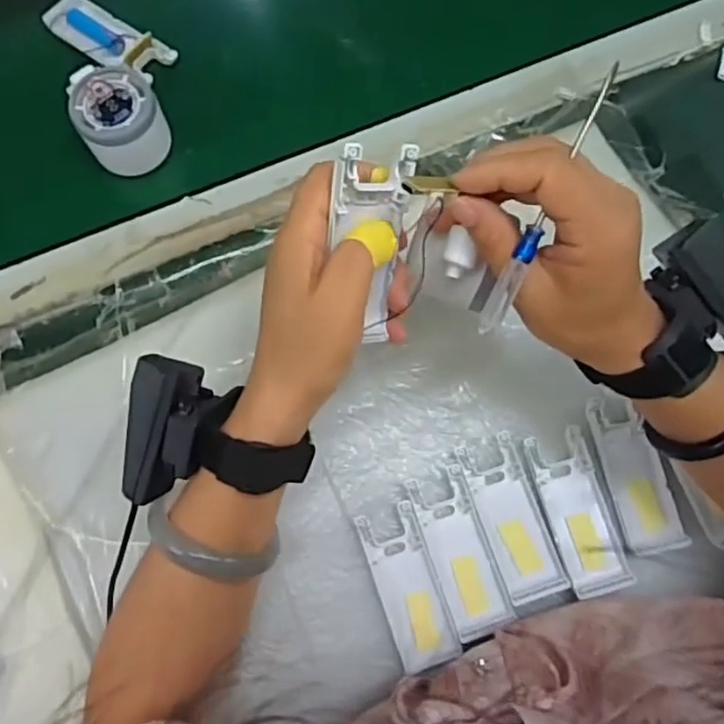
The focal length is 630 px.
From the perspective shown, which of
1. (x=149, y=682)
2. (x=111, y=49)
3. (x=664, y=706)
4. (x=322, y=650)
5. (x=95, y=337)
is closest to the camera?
(x=664, y=706)

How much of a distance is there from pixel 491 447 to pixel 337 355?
17.8 centimetres

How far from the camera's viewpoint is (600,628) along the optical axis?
343mm

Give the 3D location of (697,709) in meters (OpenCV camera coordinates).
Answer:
(0.144, 0.149, 0.271)

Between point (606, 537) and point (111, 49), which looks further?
point (111, 49)

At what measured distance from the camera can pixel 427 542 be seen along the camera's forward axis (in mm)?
415

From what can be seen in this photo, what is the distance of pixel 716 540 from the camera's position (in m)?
0.41

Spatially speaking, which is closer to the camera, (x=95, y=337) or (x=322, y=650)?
(x=322, y=650)

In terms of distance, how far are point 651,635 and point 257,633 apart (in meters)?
0.23

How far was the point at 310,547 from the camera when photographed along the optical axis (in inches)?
16.55

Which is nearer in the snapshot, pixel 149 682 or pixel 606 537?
pixel 149 682

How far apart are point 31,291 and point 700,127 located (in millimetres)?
529

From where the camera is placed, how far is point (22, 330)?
44.9cm

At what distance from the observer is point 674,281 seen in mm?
336

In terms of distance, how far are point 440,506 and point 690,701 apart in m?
0.18

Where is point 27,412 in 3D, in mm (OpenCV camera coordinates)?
(-225, 34, 426)

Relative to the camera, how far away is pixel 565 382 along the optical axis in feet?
1.45

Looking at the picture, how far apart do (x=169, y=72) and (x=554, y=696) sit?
50.8 centimetres

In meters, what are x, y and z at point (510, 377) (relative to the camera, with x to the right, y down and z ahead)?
(0.106, 0.011, 0.452)

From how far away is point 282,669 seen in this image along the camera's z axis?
1.323 ft

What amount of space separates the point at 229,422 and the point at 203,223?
0.21 meters

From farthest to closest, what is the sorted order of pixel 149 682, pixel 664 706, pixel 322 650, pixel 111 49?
pixel 111 49 > pixel 322 650 > pixel 149 682 > pixel 664 706

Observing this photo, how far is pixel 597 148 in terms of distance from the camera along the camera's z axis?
486mm
